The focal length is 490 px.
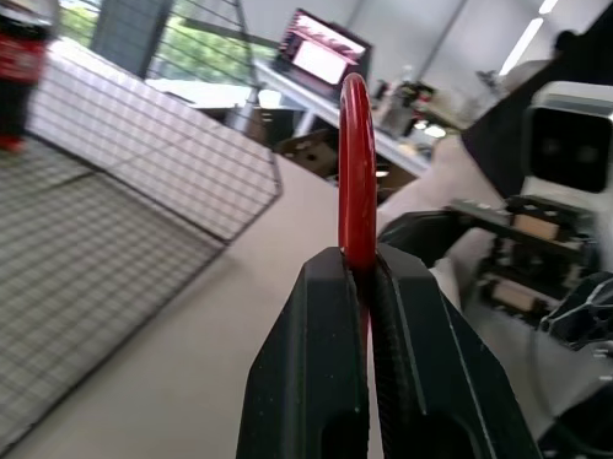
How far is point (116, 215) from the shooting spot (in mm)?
394

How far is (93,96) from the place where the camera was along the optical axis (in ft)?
1.877

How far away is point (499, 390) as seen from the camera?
0.063 m

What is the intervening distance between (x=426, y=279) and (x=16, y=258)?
29.8 centimetres

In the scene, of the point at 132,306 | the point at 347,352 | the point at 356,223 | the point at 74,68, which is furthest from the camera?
the point at 74,68

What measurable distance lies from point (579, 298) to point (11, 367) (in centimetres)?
26.4

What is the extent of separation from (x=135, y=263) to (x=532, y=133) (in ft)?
0.885

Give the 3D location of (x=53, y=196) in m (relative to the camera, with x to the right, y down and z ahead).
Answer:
(-0.196, -0.025, 0.377)

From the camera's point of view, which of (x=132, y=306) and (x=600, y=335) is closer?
(x=600, y=335)

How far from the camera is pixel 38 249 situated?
31.7cm

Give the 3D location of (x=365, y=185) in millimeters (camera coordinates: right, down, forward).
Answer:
(11, -8, 89)

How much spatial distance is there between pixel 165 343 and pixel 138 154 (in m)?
0.266

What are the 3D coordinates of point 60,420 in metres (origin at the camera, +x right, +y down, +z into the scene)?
(-0.114, 0.089, 0.224)

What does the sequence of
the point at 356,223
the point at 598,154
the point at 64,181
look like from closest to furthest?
the point at 356,223
the point at 598,154
the point at 64,181

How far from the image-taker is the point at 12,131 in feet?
1.281

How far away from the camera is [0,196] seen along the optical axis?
34.7cm

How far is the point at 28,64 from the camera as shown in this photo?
0.358 metres

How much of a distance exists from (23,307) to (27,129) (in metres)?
0.208

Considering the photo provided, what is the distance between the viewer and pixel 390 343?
70 mm

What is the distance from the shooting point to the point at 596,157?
0.208 metres

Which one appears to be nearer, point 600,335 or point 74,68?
point 600,335

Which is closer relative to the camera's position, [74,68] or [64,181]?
[64,181]

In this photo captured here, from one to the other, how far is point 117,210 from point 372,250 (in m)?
0.353
